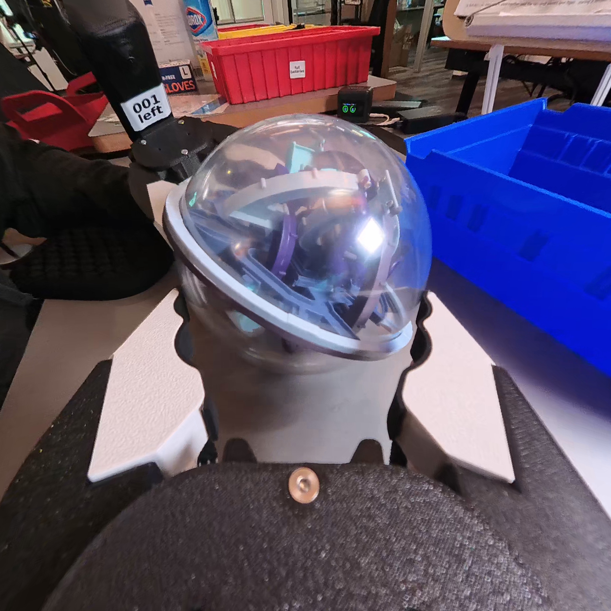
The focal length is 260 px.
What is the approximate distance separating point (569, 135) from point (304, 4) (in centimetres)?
654.7

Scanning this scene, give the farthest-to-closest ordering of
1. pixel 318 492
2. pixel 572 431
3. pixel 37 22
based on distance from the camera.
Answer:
pixel 37 22 → pixel 572 431 → pixel 318 492

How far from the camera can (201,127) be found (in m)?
0.239

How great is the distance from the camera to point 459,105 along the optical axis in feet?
6.434

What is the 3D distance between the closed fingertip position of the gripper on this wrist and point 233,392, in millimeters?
109

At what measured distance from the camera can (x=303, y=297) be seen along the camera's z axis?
10.3cm

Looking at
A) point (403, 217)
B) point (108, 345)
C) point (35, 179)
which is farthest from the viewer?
point (35, 179)

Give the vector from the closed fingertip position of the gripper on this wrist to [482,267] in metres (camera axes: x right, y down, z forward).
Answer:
(0.163, -0.020, 0.083)

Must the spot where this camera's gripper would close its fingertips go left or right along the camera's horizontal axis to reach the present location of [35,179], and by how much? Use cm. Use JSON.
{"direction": "left", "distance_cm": 32.3}

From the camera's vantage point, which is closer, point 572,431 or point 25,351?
point 572,431

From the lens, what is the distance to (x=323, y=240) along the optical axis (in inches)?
4.21

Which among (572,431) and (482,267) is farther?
(482,267)

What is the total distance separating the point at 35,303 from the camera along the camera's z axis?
0.914ft

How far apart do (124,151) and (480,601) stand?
2.610 ft

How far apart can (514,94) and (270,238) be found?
4.755 metres

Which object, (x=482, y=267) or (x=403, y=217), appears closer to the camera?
(x=403, y=217)

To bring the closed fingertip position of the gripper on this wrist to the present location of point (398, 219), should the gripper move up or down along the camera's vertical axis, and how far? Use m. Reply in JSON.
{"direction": "up", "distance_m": 0.024}

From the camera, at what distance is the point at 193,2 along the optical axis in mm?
758

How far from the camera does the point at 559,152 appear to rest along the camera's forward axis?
0.299 metres

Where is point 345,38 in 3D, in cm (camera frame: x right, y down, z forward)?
(9.8, -64.7, 62.1)

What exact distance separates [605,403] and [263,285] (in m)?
0.246

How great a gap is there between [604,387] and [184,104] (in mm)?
934

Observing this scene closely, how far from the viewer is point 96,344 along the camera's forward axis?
23.7 centimetres

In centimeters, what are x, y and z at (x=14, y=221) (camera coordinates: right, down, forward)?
(-36.6, -10.6, 32.2)

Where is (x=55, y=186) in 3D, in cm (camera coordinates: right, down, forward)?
(-30.3, -14.4, 31.0)

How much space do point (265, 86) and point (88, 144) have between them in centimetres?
59.6

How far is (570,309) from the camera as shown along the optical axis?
18.8cm
